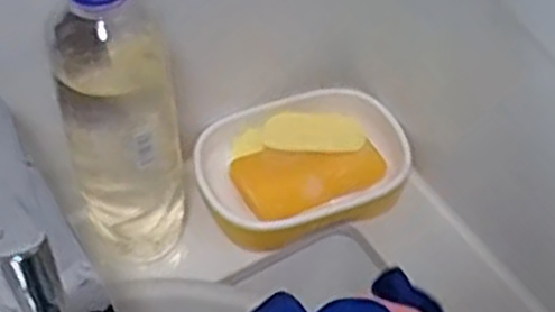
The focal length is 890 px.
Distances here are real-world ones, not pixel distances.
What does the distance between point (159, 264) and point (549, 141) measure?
10.95 inches

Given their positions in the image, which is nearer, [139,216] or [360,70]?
[139,216]

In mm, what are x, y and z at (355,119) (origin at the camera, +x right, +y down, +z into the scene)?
(57, -26, 643)

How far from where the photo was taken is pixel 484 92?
1.752ft

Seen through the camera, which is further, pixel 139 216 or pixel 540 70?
pixel 139 216

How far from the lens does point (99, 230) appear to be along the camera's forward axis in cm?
56.6

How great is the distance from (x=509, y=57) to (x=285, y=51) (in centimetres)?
20.2

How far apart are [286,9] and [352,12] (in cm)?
5.2

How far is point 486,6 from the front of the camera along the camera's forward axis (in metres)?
0.502

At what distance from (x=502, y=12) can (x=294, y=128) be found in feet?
0.638

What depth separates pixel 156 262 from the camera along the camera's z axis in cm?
62.0

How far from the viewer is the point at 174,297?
1.886ft

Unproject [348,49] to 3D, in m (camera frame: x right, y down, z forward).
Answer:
(0.051, -0.076, 0.641)

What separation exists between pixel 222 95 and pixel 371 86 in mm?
117

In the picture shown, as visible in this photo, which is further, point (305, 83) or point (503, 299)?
point (305, 83)

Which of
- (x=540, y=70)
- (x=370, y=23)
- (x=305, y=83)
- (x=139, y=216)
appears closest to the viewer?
(x=540, y=70)

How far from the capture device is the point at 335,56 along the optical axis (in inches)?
25.57

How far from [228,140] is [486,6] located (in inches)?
8.89

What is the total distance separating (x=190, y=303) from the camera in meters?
0.575

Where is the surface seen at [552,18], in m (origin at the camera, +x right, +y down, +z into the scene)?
(0.142, -0.071, 0.460)

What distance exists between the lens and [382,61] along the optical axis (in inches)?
24.33

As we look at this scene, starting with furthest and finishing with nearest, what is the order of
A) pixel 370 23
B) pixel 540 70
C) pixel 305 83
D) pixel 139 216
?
1. pixel 305 83
2. pixel 370 23
3. pixel 139 216
4. pixel 540 70

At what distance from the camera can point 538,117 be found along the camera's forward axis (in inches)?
19.63
